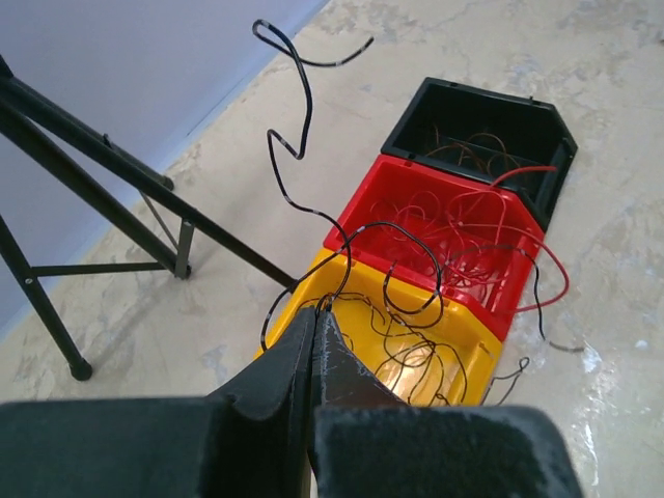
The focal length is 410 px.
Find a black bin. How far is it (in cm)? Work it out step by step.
Pixel: (475, 134)
Edges: (411, 102), (565, 176)
Apparent size = sqrt((565 - 411)^2 + (176 - 102)^2) = 171 px
Real size: about 18.2 cm
Depth = focal length * real size / apparent size = 410 * 18.2 / 171 = 43.6 cm
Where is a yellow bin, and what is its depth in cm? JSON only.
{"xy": [439, 365], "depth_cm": 38.1}
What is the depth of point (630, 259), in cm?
40.1
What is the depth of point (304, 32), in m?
0.668
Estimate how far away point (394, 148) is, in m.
0.416
